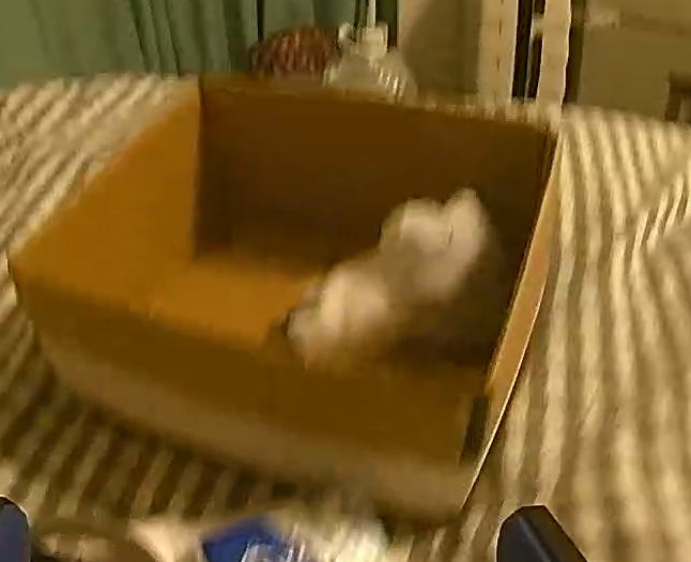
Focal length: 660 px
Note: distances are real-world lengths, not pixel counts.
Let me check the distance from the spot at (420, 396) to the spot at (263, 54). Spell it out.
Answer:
Two hundred nineteen centimetres.
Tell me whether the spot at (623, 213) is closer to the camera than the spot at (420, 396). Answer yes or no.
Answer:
No.
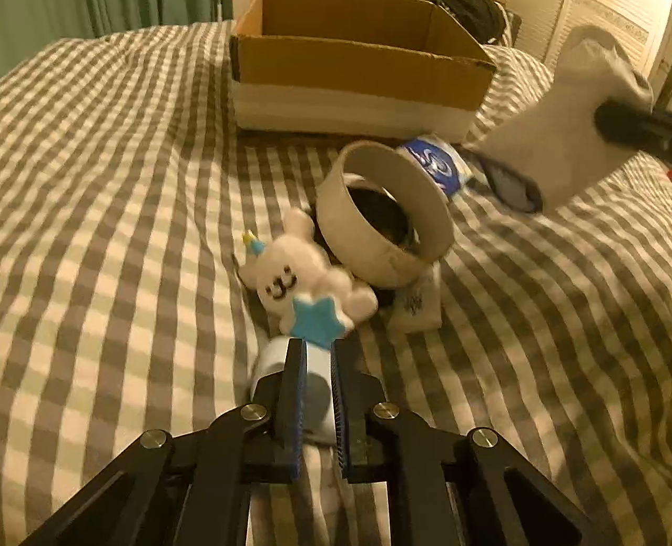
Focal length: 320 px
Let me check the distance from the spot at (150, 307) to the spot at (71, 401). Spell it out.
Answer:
Five centimetres.
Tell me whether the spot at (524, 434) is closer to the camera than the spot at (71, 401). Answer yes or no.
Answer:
No.
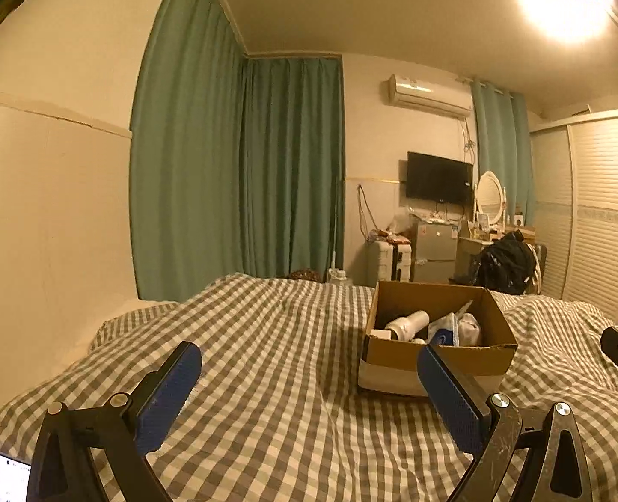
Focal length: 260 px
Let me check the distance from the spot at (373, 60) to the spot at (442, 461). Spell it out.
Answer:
Two hundred ninety-five centimetres.
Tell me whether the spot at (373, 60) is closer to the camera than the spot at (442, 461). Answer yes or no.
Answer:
No.
